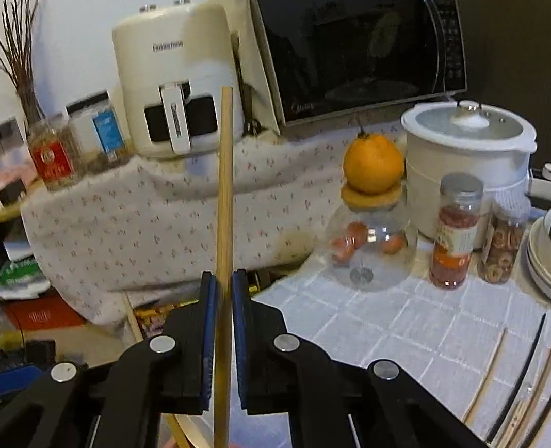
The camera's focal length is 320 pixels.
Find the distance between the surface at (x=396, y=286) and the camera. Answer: Roughly 420 mm
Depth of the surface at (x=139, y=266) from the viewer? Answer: Roughly 621 mm
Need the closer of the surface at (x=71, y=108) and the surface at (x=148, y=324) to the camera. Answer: The surface at (x=71, y=108)
